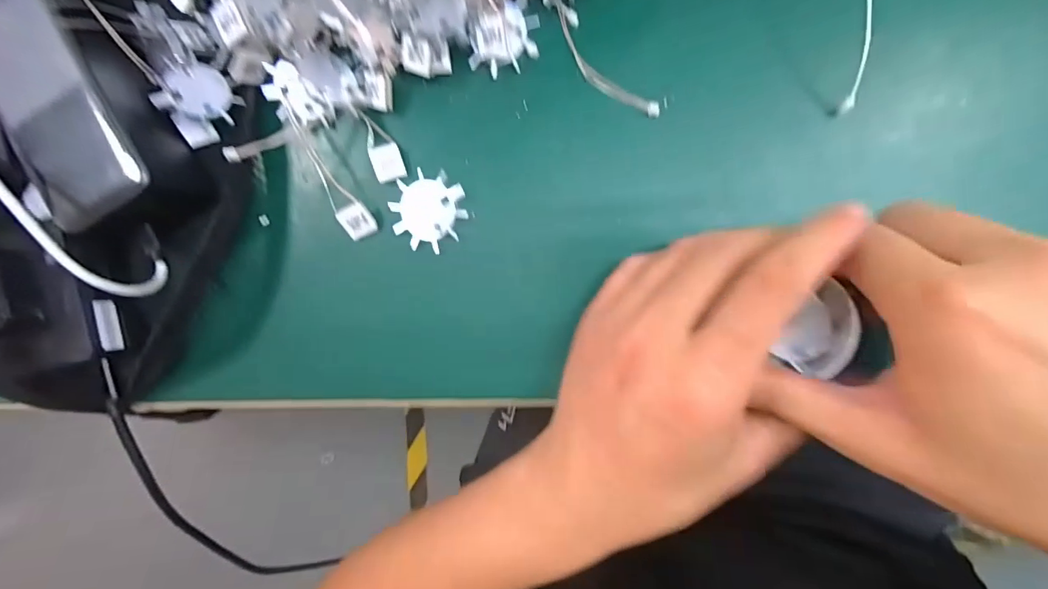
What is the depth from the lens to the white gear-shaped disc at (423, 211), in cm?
25.1
